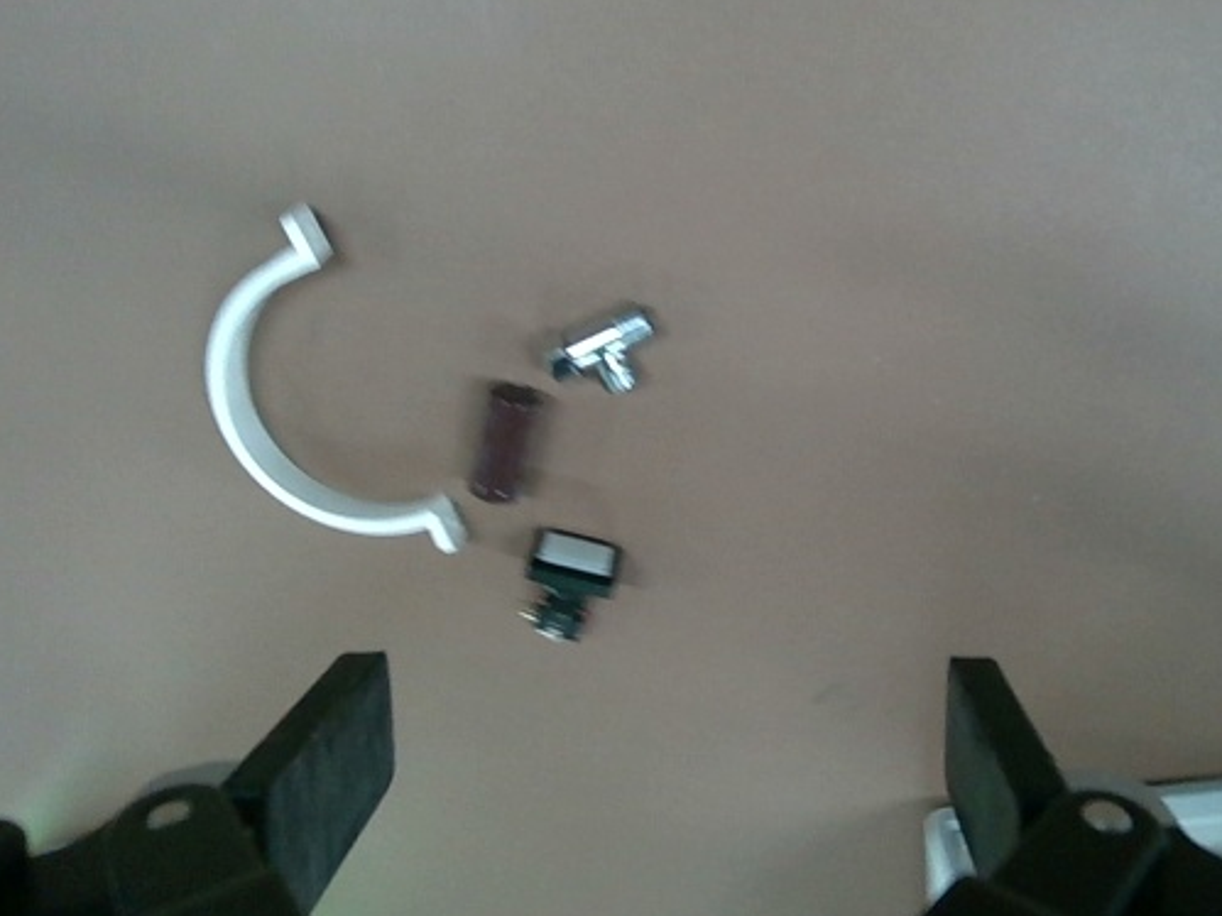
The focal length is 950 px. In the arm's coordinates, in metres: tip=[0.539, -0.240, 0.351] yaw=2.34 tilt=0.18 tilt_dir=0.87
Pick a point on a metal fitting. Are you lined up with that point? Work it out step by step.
Metal fitting: pixel (598, 346)
Going straight down, the gripper lands at: (695, 291)
Offset right in the image ≈ -0.052 m
Offset up in the image ≈ -0.025 m
Image right, in the arm's axes = (cos(yaw), sin(yaw)) = (cos(2.34), sin(2.34)) = (-0.696, 0.718)
Image up, in the arm's axes = (-sin(yaw), cos(yaw)) = (-0.718, -0.696)
Move = offset right × image right + offset up × image up = -0.052 × (-0.696, 0.718) + (-0.025) × (-0.718, -0.696) = (0.054, -0.020) m
Goal = tip + move = (0.539, -0.240) + (0.054, -0.020) = (0.593, -0.260) m
Distance to move = √(0.054² + (-0.020)²) = 0.058 m
Lined up (within 0.02 m)? 0.058 ≥ 0.02, so no
